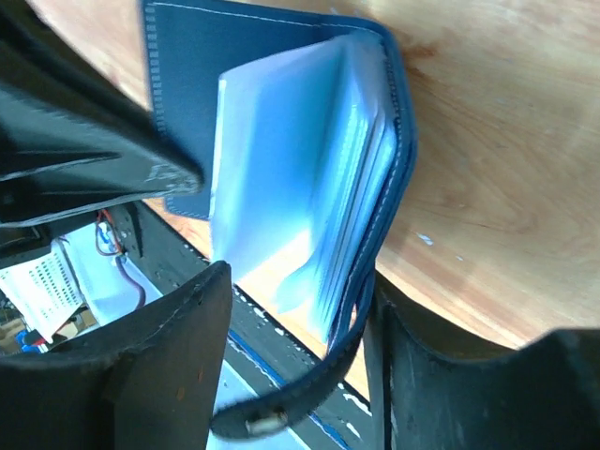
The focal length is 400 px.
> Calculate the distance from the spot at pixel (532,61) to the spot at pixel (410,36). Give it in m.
~0.040 meters
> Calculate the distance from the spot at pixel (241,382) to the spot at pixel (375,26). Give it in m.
~0.355 meters
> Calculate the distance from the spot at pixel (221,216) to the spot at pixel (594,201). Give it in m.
~0.118 meters
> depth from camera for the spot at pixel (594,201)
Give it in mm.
It's about 115 millimeters away.
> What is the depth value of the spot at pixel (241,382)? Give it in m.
Somewhere near 0.400 meters.
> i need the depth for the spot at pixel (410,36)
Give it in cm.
The spot at pixel (410,36) sits about 13.4 centimeters away.
